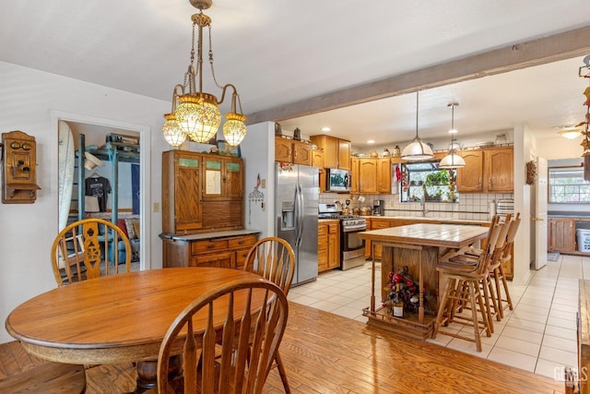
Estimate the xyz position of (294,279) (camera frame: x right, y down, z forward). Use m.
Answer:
(-0.01, 1.15, 4.42)

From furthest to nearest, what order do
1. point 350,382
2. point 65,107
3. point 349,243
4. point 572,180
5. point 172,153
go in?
point 572,180 → point 349,243 → point 172,153 → point 65,107 → point 350,382

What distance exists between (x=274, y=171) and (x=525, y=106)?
10.8 ft

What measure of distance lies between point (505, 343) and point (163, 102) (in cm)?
440

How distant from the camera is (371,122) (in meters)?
4.79

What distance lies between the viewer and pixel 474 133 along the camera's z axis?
5.57 meters

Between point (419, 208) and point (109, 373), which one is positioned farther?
point (419, 208)

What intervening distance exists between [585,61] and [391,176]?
3983mm

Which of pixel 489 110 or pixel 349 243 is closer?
pixel 489 110

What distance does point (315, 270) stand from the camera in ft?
15.7

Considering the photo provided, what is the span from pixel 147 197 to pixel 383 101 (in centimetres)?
305

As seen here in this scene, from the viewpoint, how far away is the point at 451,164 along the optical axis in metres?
4.34

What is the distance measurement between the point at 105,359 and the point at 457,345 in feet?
8.91

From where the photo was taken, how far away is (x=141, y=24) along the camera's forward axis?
2.14m

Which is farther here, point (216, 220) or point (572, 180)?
point (572, 180)

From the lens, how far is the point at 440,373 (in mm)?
2275

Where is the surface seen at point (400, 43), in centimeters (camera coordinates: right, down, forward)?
(81, -117, 240)

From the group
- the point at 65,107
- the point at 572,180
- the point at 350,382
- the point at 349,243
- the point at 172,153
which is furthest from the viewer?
the point at 572,180

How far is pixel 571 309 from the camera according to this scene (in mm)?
3529

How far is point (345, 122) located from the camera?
4.81 m

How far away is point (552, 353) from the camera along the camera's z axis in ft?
8.32

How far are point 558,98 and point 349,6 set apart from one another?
316 cm

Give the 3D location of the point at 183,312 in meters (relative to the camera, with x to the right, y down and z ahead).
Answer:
(-0.33, 0.34, 0.93)
